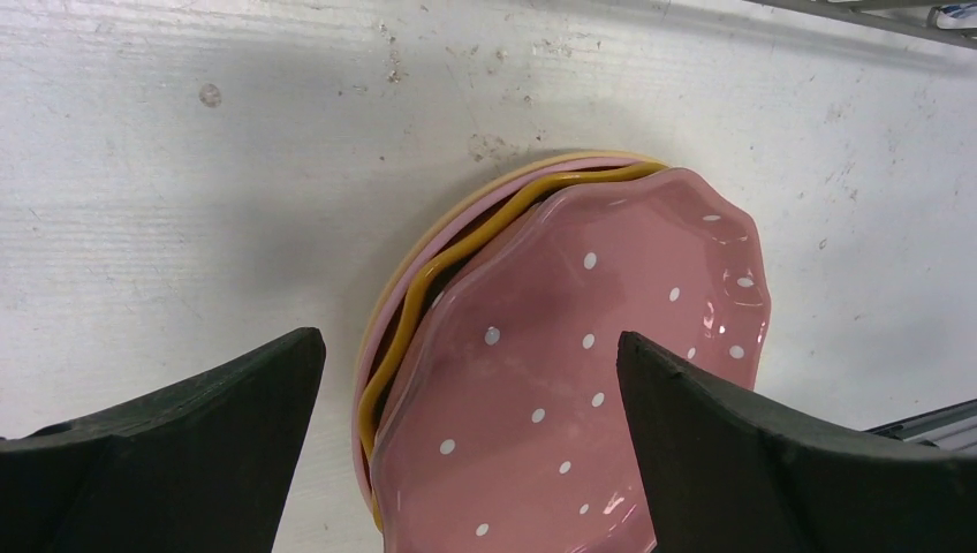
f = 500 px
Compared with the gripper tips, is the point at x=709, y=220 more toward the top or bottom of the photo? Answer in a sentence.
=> The point at x=709, y=220 is nearer the top of the photo than the gripper tips.
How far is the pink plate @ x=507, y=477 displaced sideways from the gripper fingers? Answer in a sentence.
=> With respect to the gripper tips, the lateral displacement of the pink plate @ x=507, y=477 is 1.4 centimeters right.
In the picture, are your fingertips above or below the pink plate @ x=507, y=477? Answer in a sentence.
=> In the picture, the fingertips are above the pink plate @ x=507, y=477.
